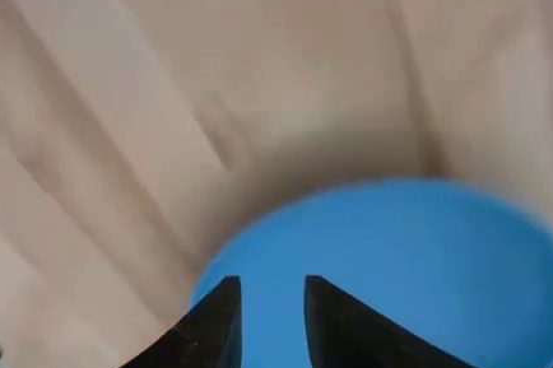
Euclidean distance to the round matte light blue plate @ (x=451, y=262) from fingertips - 14.6 centimeters.
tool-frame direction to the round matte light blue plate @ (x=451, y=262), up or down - Down.
